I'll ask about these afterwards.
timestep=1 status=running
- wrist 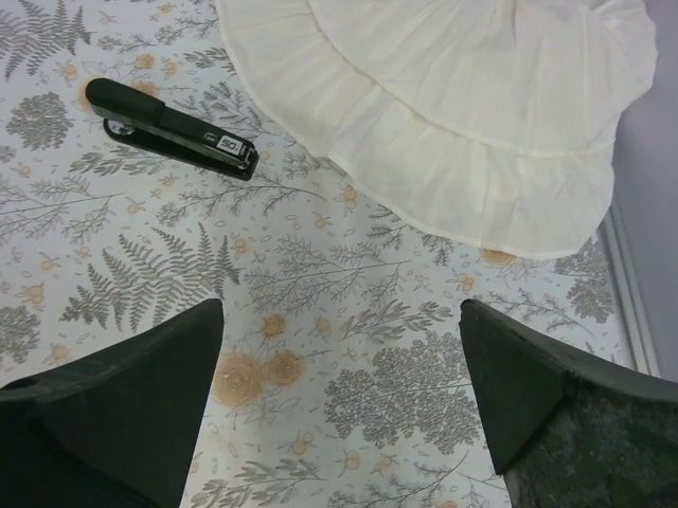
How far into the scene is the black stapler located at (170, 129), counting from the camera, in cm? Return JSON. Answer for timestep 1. {"estimate_cm": 36.0}
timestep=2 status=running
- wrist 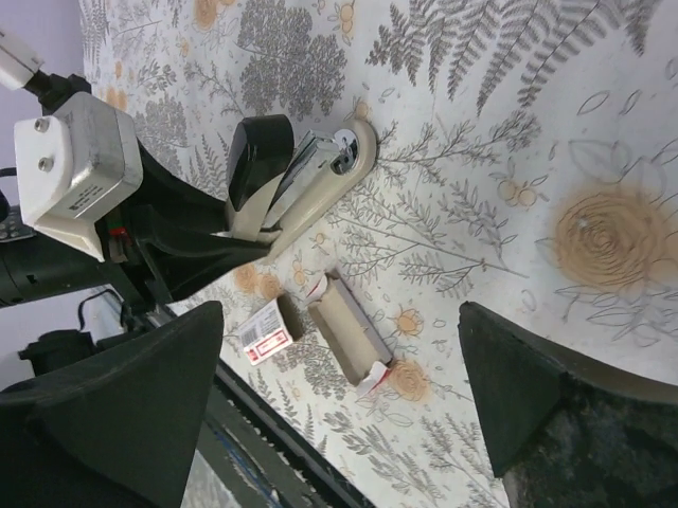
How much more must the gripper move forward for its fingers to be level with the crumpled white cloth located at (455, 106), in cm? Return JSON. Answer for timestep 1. {"estimate_cm": 28.3}
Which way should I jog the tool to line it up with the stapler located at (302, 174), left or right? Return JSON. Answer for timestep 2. {"estimate": "left"}
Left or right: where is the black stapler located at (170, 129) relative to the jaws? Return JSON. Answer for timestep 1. {"estimate": "left"}
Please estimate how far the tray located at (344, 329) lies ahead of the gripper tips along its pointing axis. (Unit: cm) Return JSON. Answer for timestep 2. {"estimate_cm": 6.9}
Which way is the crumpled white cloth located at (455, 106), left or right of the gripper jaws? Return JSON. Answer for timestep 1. {"estimate": "right"}
